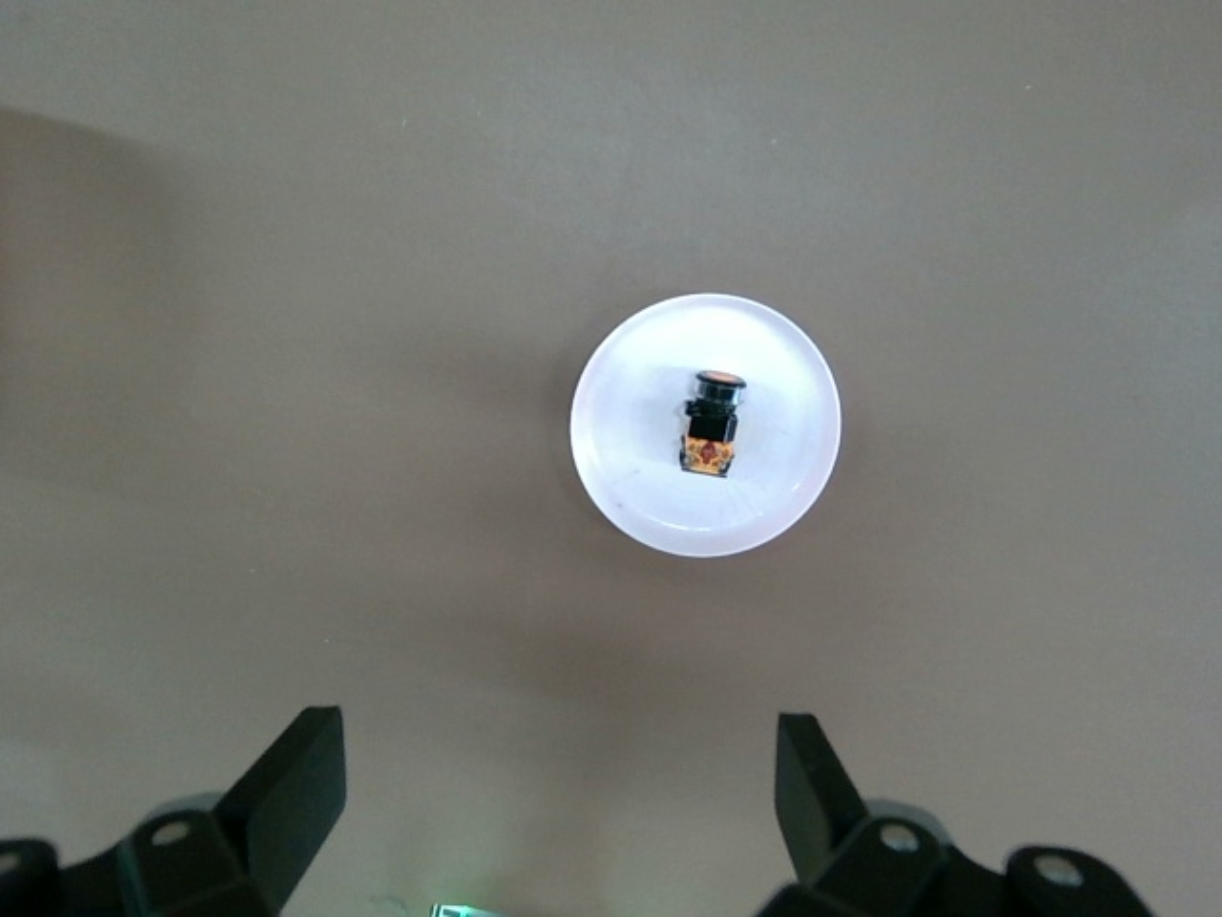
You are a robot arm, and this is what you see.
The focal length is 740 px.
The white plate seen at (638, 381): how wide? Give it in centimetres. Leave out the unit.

18.3

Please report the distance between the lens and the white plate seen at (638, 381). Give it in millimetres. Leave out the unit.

513

